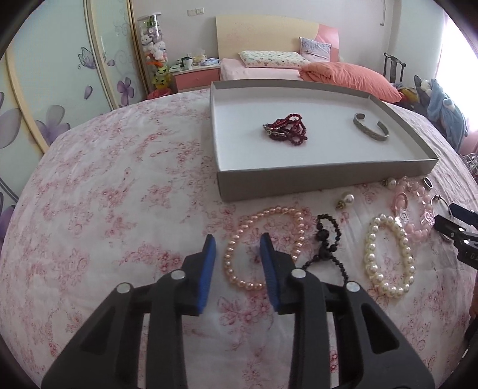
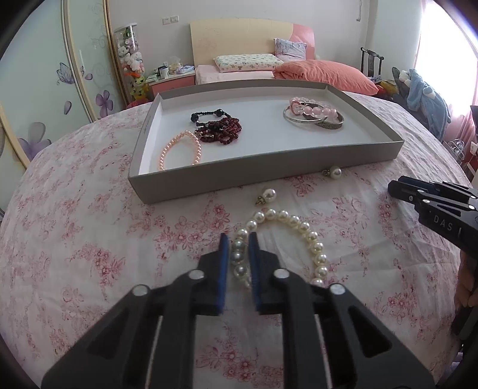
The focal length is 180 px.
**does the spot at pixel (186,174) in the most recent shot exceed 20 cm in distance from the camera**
no

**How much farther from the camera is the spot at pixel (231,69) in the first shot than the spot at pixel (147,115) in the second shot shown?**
113.2 cm

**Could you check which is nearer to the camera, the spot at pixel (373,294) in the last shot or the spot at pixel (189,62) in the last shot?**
the spot at pixel (373,294) in the last shot

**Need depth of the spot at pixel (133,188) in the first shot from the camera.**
16.2 cm

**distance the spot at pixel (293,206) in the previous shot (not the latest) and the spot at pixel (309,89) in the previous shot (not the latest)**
24.0 cm

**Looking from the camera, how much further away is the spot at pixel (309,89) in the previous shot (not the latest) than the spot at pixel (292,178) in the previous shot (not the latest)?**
13.2 cm

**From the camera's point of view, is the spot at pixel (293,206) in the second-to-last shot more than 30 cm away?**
no

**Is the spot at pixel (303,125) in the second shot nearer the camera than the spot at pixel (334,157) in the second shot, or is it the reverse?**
the spot at pixel (334,157) in the second shot

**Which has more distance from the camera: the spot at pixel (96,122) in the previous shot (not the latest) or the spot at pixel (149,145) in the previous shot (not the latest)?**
the spot at pixel (96,122) in the previous shot (not the latest)

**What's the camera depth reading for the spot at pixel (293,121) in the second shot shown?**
23.4 cm

